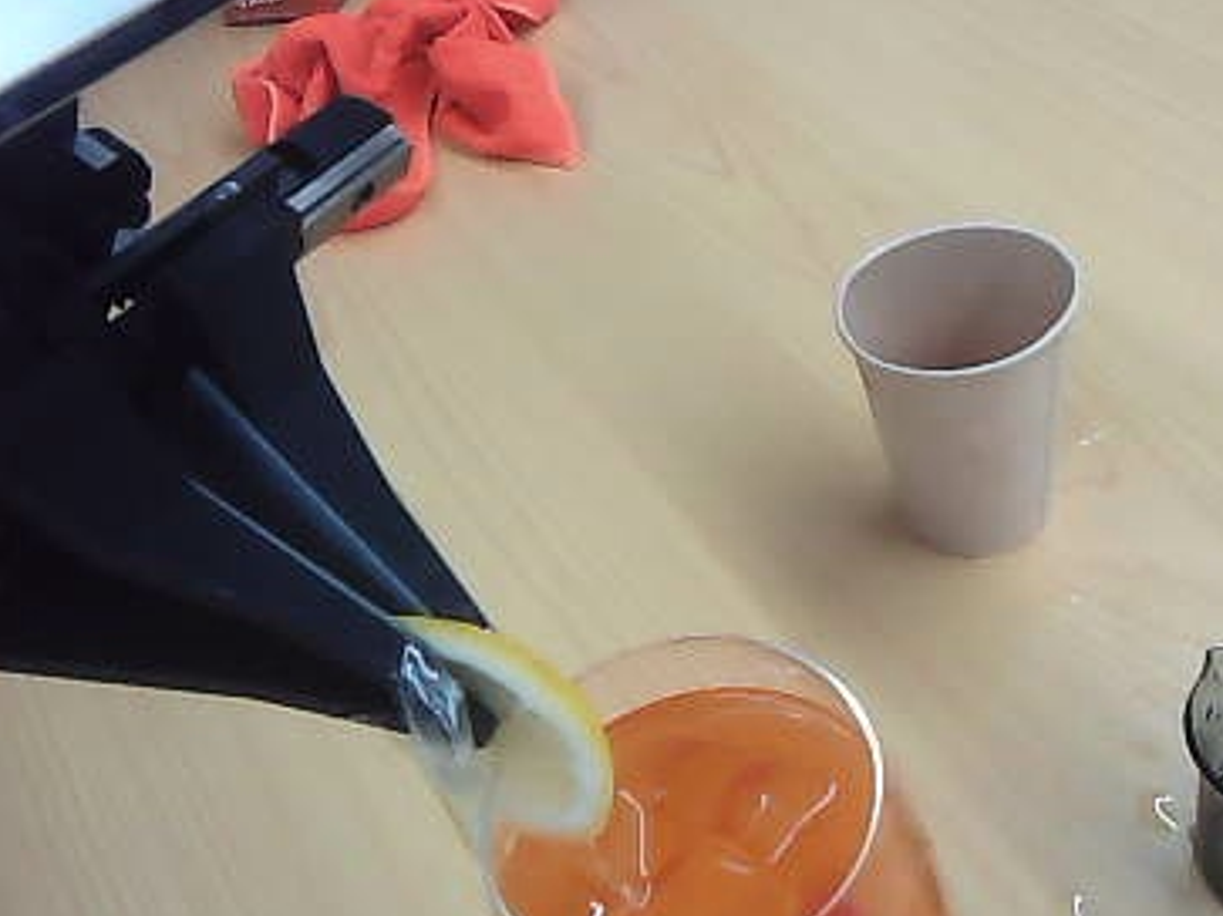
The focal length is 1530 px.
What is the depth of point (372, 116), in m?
0.29
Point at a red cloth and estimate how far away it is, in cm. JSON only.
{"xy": [432, 55], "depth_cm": 73.8}
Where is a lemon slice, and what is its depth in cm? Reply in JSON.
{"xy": [547, 762], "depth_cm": 23.4}
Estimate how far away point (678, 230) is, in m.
0.68
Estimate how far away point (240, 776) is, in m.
0.51
